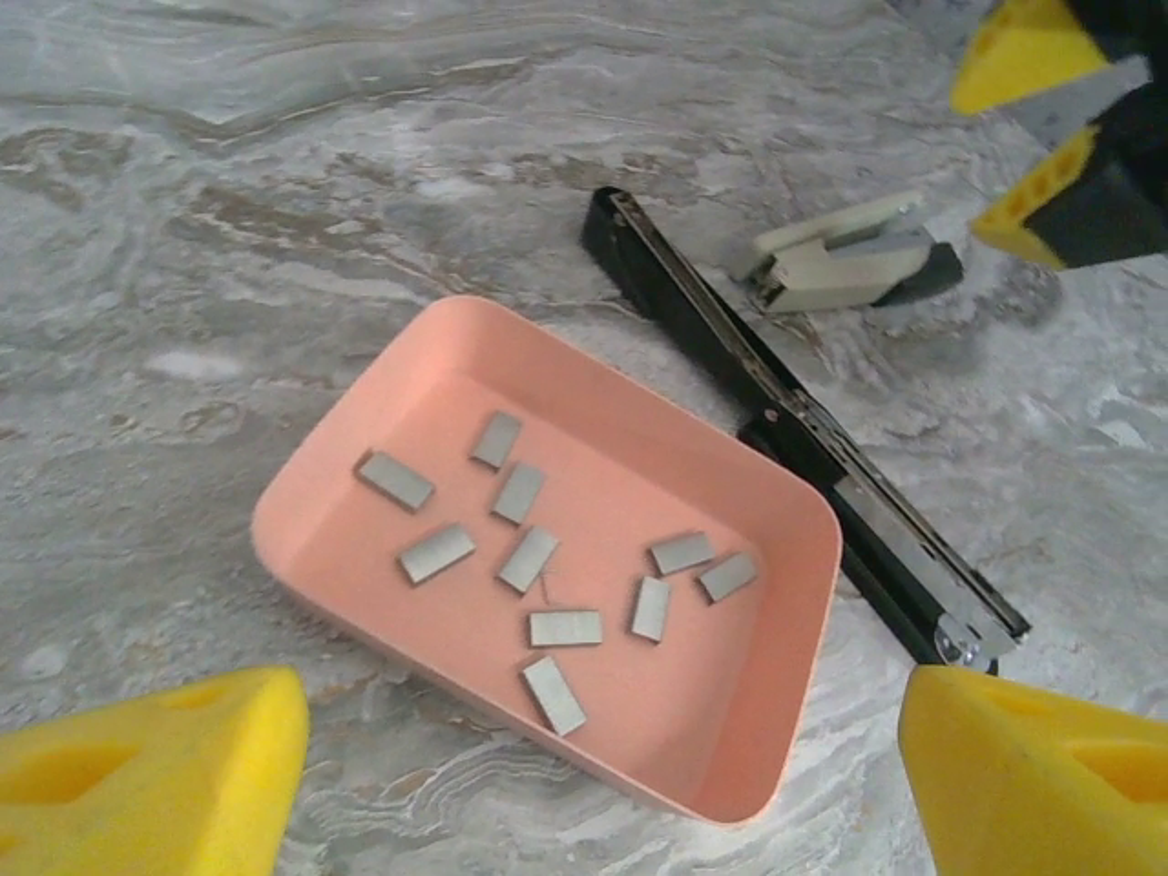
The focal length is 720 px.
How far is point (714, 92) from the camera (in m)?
0.489
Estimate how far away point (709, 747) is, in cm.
25.8
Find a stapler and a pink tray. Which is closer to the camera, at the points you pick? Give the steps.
Stapler: pixel (853, 256), depth: about 39.7 cm
Pink tray: pixel (690, 725), depth: about 26.0 cm
Depths: 26.0 < 39.7
Closer: pink tray
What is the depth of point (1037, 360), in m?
0.446
